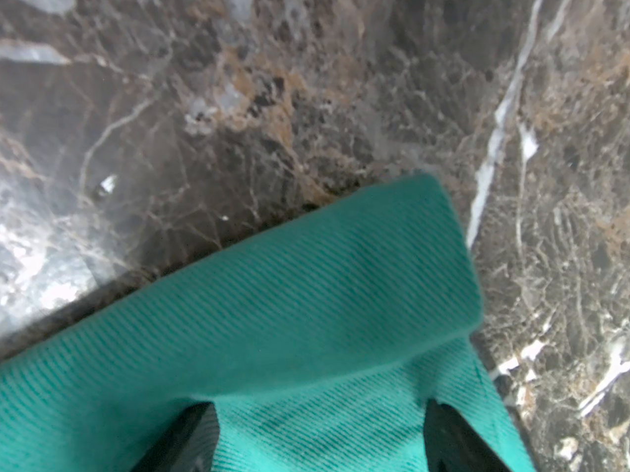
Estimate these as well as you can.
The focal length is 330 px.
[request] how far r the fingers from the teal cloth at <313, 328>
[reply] It's 0.028 meters.
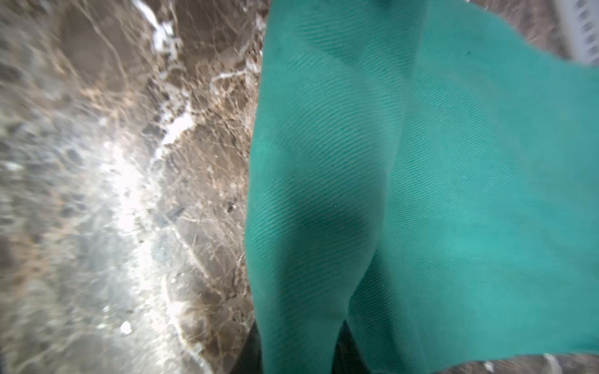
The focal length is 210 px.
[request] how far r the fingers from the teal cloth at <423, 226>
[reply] It's 0.085 meters.
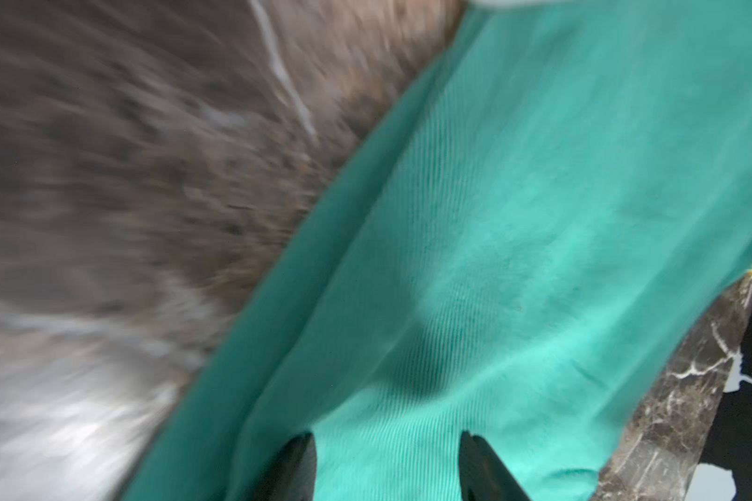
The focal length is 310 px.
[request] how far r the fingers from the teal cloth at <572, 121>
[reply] It's 0.114 meters.
